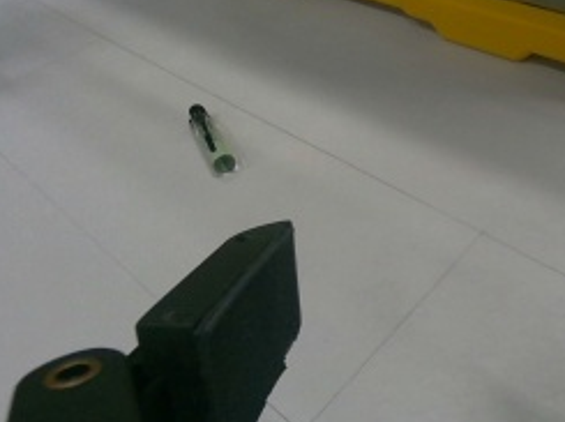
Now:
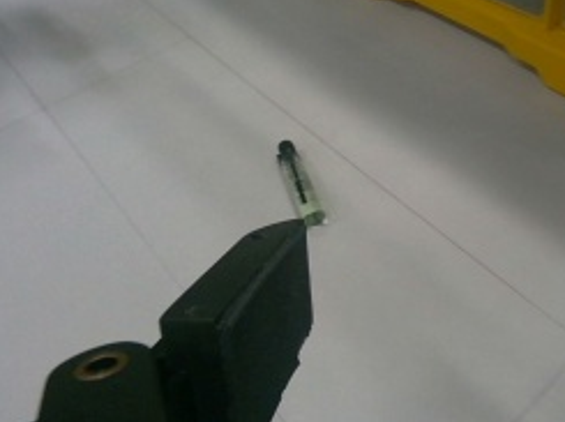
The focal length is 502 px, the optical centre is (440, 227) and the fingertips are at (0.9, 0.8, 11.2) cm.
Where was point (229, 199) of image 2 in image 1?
[143, 163]
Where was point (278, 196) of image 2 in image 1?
[192, 155]
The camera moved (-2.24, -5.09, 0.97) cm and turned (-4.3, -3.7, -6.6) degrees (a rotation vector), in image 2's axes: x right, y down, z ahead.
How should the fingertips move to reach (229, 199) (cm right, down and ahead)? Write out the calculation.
In image 1: (143, 163)
Lens distortion: small
Corrected for the turn = (143, 163) rotated by (4.3, 3.7, 6.6) degrees = (192, 96)
Disparity in y = 96 - 199 = -103 px
Pixels from centre = 96 - 227 = -131 px
Depth = (focal length × move down - pixels from centre × move ahead) / disparity = (502 × (-5.09) - (-131) × 0.97) / (-103) = (-2555.18 - (-127.07)) / (-103) = -2428.11 / (-103) = 23.6 cm
Right of the camera = (x - centre x) × depth / focal length = (229 - 440) × 23.6 / 502 = -9.9 cm
Down from the camera = (y - centre y) × depth / focal length = (199 - 227) × 23.6 / 502 = -1.3 cm
Offset = (right, down, depth) - fingertips = (-9.9, -1.3, 23.6) - (0.9, 0.8, 11.2) = (-10.8, -2.1, 12.4) cm
Is that point where the fingertips would close? no
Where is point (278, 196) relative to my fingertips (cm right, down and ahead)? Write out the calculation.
In image 1: (192, 155)
Lens distortion: small
Corrected for the turn = (192, 155) rotated by (4.3, 3.7, 6.6) degrees = (239, 93)
Disparity in y = 93 - 196 = -103 px
Pixels from centre = 93 - 227 = -134 px
Depth = (focal length × move down - pixels from centre × move ahead) / disparity = (502 × (-5.09) - (-134) × 0.97) / (-103) = (-2555.18 - (-129.98)) / (-103) = -2425.2 / (-103) = 23.5 cm
Right of the camera = (x - centre x) × depth / focal length = (278 - 440) × 23.5 / 502 = -7.6 cm
Down from the camera = (y - centre y) × depth / focal length = (196 - 227) × 23.5 / 502 = -1.5 cm
Offset = (right, down, depth) - fingertips = (-7.6, -1.5, 23.5) - (0.9, 0.8, 11.2) = (-8.5, -2.3, 12.3) cm
Is that point where the fingertips would close? no
